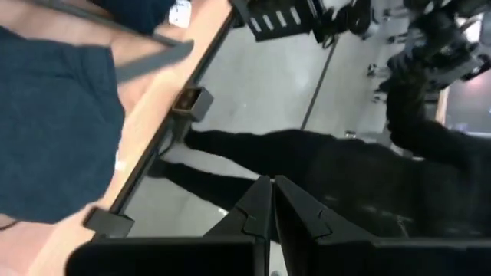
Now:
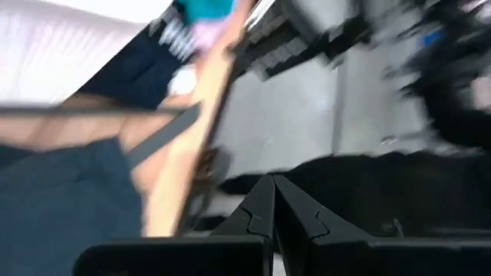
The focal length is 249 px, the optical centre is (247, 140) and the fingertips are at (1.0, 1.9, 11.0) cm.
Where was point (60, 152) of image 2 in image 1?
[51, 45]
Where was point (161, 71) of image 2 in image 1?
out of view
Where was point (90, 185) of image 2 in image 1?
[73, 86]
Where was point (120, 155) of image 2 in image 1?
[112, 66]
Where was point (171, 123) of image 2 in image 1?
[161, 51]
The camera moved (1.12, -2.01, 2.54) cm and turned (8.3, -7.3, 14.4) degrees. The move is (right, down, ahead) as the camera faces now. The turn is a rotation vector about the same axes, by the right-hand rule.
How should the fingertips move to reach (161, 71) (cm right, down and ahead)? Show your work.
Match in image 1: out of view, so can't triangulate
Depth ≈ 31.2 cm
Right of the camera = (x - centre x) · depth / focal length = (161 - 247) · 31.2 / 249 = -10.8 cm
Down from the camera = (y - centre y) · depth / focal length = (71 - 140) · 31.2 / 249 = -8.6 cm
From the fingertips = (right, down, depth) - fingertips = (-10.8, -8.6, 31.2) - (1.0, 1.9, 11.0) = (-11.8, -10.5, 20.2) cm
Is that point where the fingertips would close? no
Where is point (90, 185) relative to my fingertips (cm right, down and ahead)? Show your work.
Match in image 1: (73, 86)
Lens distortion: small
Without the rotation = (73, 86) rotated by (-8.3, 7.3, -14.4) degrees = (115, 162)
Shift in x = 115 - 90 = 25 px
Pixels from centre = 115 - 247 = -132 px
Depth = (focal length · move right - pixels from centre · move ahead) / shift = (249 · 1.12 - (-132) · 2.54) / 25 = (278.88 - (-335.28)) / 25 = 614.16 / 25 = 24.6 cm
Right of the camera ≈ -15.7 cm
Down from the camera ≈ 4.5 cm
From the fingertips = (right, down, depth) - fingertips = (-15.7, 4.5, 24.6) - (1.0, 1.9, 11.0) = (-16.7, 2.6, 13.6) cm
Is that point where the fingertips would close? no
